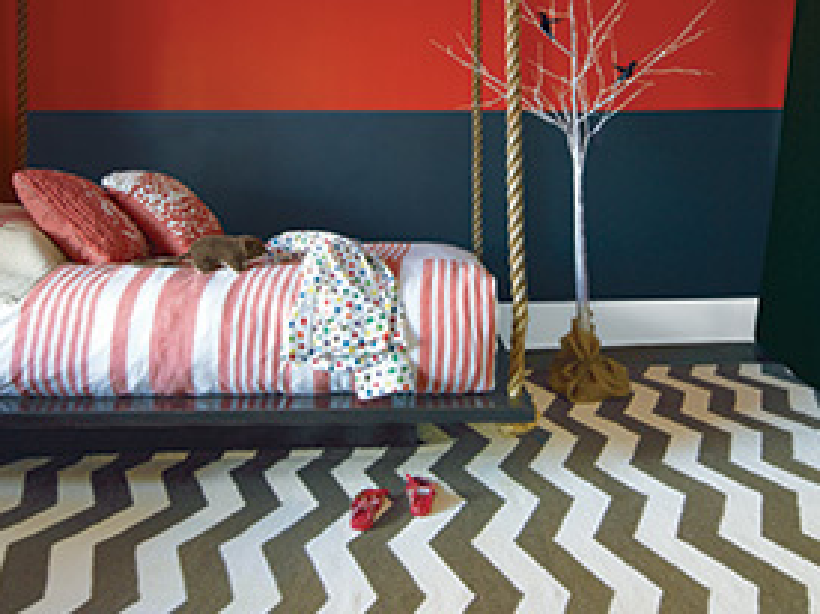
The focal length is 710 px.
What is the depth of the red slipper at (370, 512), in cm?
217.0
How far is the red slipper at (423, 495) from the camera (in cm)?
222.1
